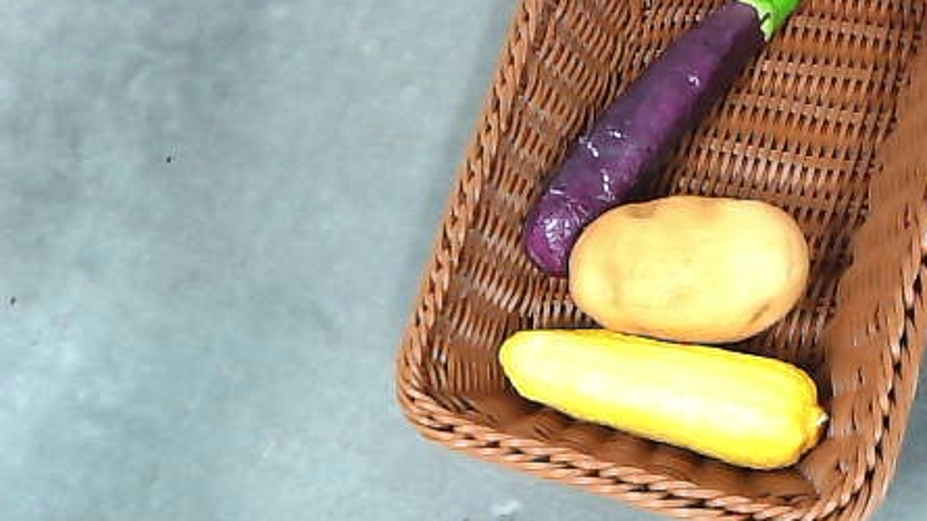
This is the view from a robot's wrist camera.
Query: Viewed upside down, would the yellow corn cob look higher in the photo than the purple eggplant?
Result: Yes
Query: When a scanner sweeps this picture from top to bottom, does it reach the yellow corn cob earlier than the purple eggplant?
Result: No
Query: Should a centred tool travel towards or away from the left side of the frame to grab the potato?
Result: Away from
